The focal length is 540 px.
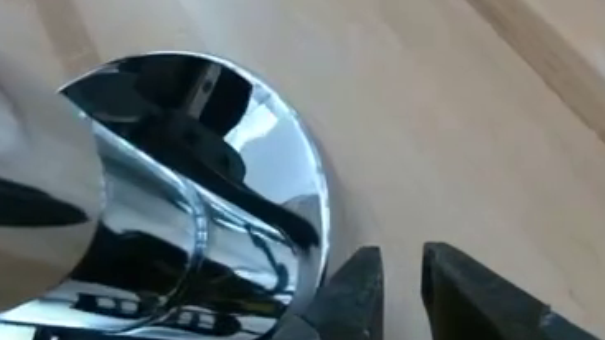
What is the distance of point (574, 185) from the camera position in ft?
0.41

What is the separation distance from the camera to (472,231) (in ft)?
0.41

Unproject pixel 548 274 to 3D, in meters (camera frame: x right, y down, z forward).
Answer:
(0.056, 0.024, 0.117)

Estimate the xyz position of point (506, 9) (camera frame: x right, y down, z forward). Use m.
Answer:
(0.059, -0.046, 0.152)

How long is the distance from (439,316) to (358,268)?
18 millimetres

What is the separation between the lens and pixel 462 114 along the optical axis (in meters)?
0.14

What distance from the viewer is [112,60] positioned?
18.4 centimetres

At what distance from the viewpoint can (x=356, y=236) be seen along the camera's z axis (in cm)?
13.4

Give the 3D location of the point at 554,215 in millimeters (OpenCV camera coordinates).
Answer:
(60, 11, 123)

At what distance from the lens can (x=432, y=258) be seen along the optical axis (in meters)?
0.10

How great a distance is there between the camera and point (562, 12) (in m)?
0.15

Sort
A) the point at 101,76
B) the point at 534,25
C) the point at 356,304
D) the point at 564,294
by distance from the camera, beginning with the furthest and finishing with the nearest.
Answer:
the point at 101,76
the point at 534,25
the point at 564,294
the point at 356,304

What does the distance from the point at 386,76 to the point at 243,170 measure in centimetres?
4.9

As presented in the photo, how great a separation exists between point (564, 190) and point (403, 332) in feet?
0.17

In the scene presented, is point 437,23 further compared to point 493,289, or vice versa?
point 437,23

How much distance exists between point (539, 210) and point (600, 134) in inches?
1.02

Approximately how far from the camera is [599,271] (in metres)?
0.11

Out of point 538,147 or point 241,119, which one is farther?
point 241,119

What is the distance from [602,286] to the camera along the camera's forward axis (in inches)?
4.43

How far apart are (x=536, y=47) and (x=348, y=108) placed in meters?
0.06

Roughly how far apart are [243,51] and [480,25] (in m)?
0.07

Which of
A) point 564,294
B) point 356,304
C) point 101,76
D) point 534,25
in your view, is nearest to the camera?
point 356,304

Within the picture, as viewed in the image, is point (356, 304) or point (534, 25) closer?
point (356, 304)
